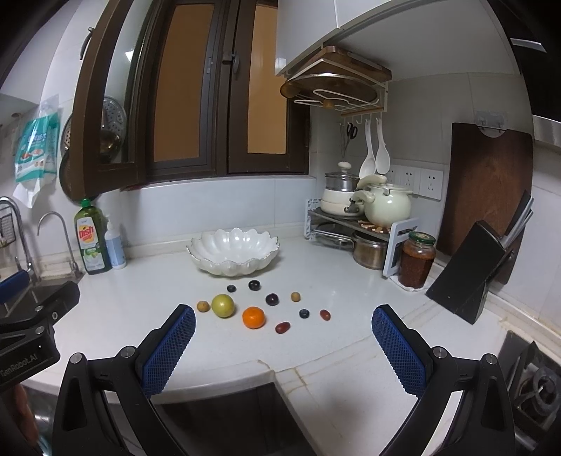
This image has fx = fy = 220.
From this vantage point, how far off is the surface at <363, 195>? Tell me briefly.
Measured from the camera, the surface at <363, 195> is 0.581 m away.
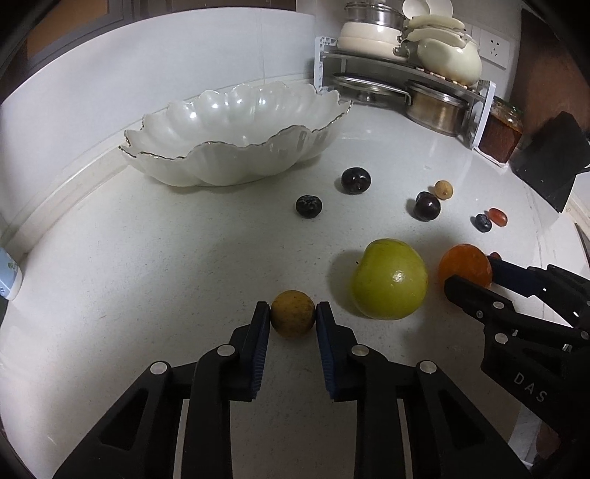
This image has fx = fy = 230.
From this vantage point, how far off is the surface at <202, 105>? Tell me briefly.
Measured from the camera, the surface at <202, 105> is 0.299 m away.
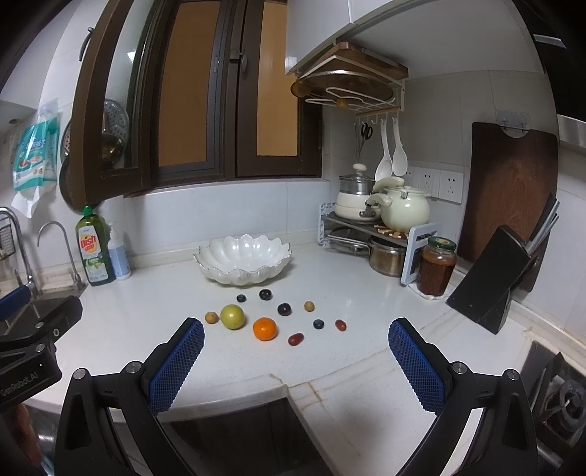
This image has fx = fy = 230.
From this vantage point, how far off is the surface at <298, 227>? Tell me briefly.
Measured from the camera, the surface at <298, 227> is 0.886 m away.
